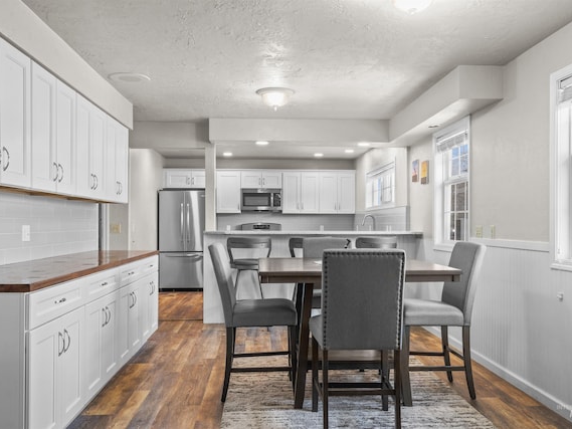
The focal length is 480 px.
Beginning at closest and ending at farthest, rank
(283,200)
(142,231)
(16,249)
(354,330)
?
(354,330)
(16,249)
(142,231)
(283,200)

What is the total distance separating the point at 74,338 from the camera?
255cm

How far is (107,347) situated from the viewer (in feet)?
10.3

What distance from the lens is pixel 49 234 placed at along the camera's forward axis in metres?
3.59

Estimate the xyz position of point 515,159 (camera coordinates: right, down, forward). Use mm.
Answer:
(1638, -395, 3464)

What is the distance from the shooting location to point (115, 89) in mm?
4305

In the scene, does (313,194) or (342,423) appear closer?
(342,423)

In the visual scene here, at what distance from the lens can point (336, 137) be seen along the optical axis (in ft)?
18.3

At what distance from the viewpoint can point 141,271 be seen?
13.2ft

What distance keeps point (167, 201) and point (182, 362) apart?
4300 millimetres

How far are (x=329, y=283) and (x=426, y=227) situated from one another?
3.00m

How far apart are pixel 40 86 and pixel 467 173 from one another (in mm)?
3377

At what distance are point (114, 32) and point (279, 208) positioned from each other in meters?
5.62

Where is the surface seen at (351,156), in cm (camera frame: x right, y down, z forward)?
(115, -103, 853)

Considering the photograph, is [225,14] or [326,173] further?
[326,173]

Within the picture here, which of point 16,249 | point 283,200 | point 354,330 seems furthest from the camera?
point 283,200

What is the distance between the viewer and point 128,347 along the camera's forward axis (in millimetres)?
3644

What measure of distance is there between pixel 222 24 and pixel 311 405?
2389 mm

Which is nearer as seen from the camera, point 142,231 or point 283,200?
point 142,231

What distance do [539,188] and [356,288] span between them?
1.56m

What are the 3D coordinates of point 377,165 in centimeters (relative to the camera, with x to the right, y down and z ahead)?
(135, -73, 713)

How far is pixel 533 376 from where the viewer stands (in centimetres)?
316

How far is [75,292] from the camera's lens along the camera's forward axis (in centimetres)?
258
